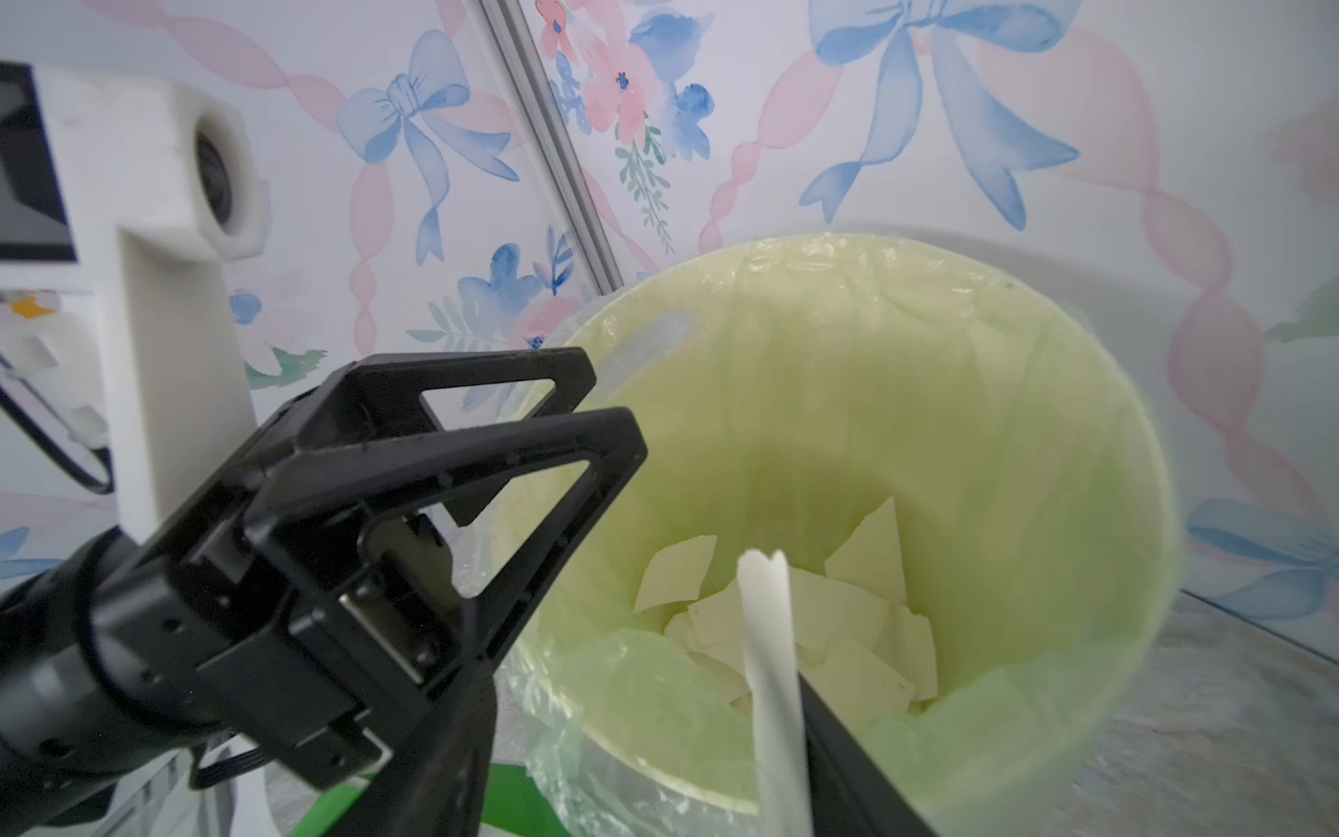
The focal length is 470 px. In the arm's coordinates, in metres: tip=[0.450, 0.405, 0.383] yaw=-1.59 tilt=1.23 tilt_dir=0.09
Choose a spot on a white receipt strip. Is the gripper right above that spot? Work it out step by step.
White receipt strip: at (772, 653)
Going straight down, the gripper lands at: (706, 754)
Gap right in the picture ≈ 0.027 m
Gap up in the picture ≈ 0.003 m
Picture right, in the arm's axes = (cos(yaw), sin(yaw)) = (cos(-1.59), sin(-1.59)) = (-0.019, -1.000)
Picture up, in the arm's axes = (-sin(yaw), cos(yaw)) = (1.000, -0.019)
Move = gap right × picture right + gap up × picture up = 0.027 × (-0.019, -1.000) + 0.003 × (1.000, -0.019) = (0.002, -0.027) m
Target = tip + move = (0.450, 0.405) + (0.002, -0.027) = (0.452, 0.378) m
Distance to move = √(0.002² + (-0.027)²) = 0.027 m
Lined up (within 0.02 m)? 0.027 ≥ 0.02, so no
